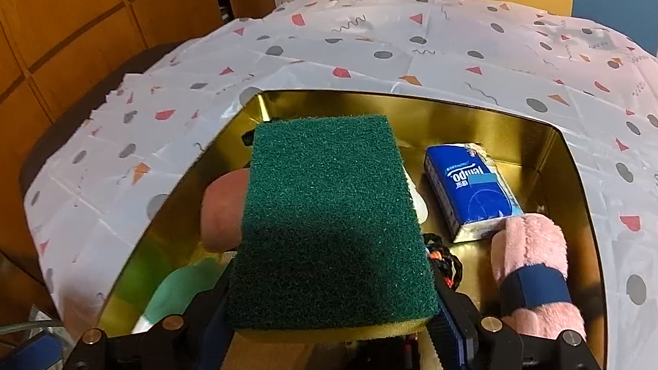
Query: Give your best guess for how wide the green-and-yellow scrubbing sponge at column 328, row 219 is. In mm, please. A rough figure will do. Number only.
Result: 65
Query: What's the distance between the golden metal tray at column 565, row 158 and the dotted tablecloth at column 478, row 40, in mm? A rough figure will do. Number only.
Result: 372
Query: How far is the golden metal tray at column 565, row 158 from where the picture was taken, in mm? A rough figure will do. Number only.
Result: 170
